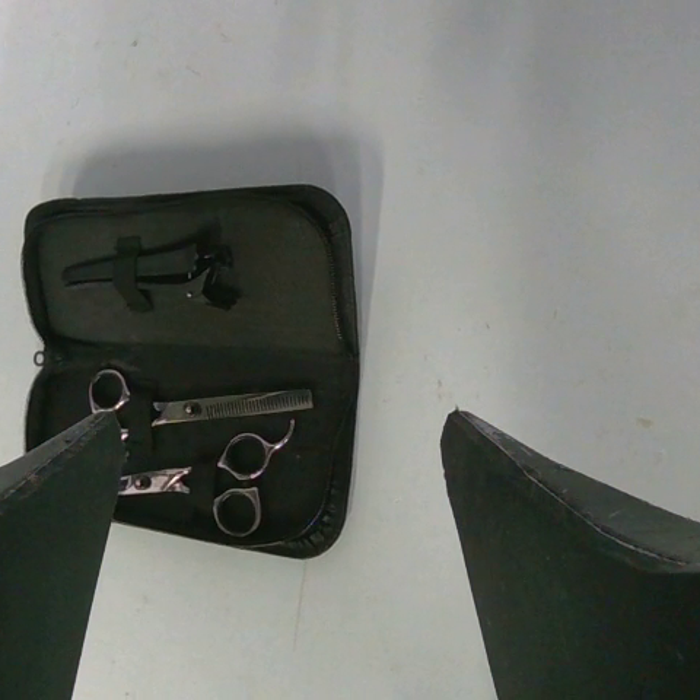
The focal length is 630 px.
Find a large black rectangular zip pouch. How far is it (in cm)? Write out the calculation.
Location: (190, 349)
Edges: (187, 194), (195, 538)
Size in pixels = √((195 - 187)² + (538 - 194)²) = 344 px
Actual size ≈ 18.6 cm
Distance from the camera = focal length · actual size / size in pixels = 630 · 18.6 / 344 = 34.1 cm
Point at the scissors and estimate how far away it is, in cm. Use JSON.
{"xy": [152, 481], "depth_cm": 35.7}
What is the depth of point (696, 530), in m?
0.08
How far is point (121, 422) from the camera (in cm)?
37.5
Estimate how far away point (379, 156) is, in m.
0.34
